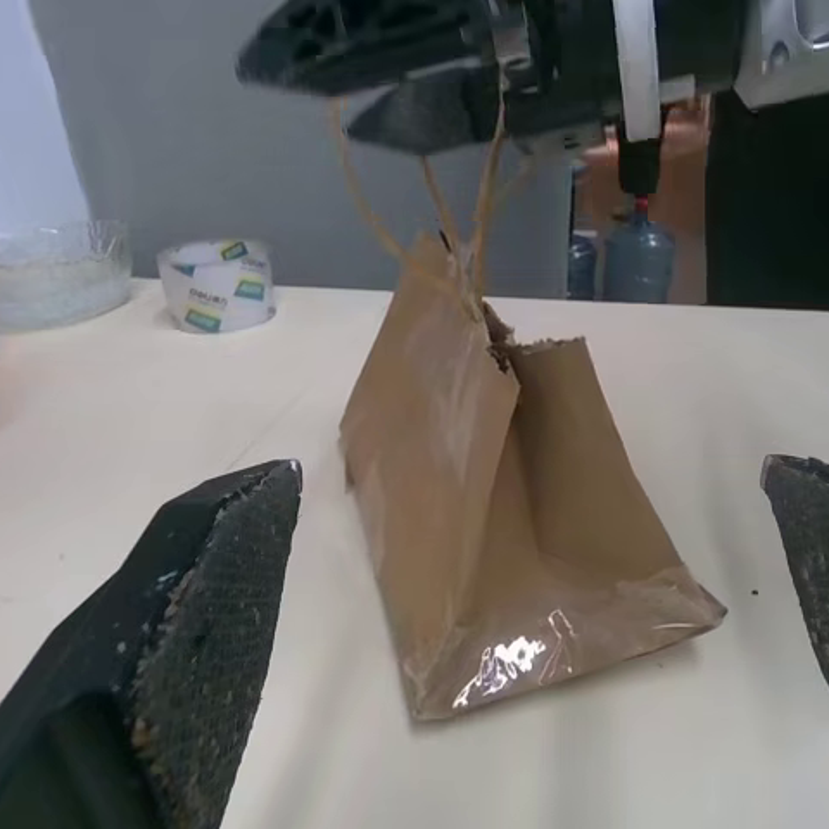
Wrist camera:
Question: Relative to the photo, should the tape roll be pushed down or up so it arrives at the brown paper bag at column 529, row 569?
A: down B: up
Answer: A

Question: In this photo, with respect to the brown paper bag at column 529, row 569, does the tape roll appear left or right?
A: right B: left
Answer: B

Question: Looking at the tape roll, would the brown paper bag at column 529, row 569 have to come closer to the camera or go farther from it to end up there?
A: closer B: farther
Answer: B

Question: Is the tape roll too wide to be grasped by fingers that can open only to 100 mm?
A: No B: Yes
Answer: A

